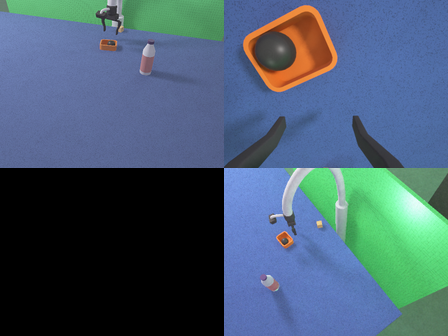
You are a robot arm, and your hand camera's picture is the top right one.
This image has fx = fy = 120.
Please tell me the depth of the tray as seen from the camera. Round it.
Approx. 16 cm
Check whether the end effector's approach axis comes within 4.6 cm of the tray.
No
Robot, is the ball under 4.8 cm from your finger tips?
No
